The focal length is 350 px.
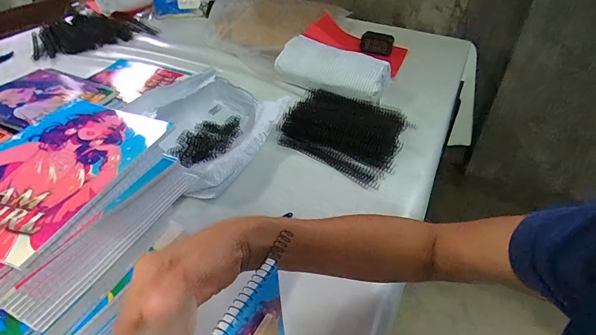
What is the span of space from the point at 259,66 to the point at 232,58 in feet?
0.376

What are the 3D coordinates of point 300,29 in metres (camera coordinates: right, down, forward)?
(0.008, -0.374, 0.942)

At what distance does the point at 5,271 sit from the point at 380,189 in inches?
19.45

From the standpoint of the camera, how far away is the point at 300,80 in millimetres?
823

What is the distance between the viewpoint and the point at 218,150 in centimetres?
65.8

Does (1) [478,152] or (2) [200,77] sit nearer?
(2) [200,77]

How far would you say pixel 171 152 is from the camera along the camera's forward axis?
0.635 metres

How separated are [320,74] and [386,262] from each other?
0.532 meters

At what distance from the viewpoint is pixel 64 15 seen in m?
1.124

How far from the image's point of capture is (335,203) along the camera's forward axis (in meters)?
0.586

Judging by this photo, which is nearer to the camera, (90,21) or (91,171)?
(91,171)

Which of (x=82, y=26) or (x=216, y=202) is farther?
(x=82, y=26)

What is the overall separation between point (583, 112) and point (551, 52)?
278 millimetres

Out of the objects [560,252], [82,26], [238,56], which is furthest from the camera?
[82,26]

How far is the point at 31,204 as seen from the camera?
30.6cm

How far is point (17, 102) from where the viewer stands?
0.583 metres

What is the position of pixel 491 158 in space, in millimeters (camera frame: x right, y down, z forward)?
(775, -34, 1392)

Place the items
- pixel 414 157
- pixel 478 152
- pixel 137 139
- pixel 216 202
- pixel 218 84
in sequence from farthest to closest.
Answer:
pixel 478 152
pixel 218 84
pixel 414 157
pixel 216 202
pixel 137 139

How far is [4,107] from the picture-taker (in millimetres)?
570

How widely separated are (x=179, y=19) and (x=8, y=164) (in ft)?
3.215

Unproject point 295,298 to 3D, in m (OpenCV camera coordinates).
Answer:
(-0.004, 0.163, 0.432)

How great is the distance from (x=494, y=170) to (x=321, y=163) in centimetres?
108.2

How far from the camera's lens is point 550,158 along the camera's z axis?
4.352 ft
